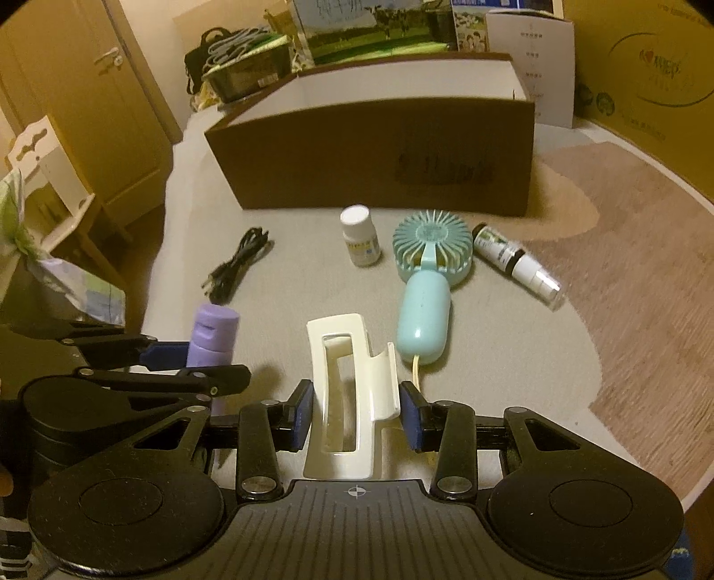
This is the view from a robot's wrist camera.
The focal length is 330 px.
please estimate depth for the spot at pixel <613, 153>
12.8 in
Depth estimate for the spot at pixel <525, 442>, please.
2.7 in
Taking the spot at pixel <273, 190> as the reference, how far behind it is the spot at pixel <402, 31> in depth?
6.6 in
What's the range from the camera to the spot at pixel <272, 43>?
35.0 in
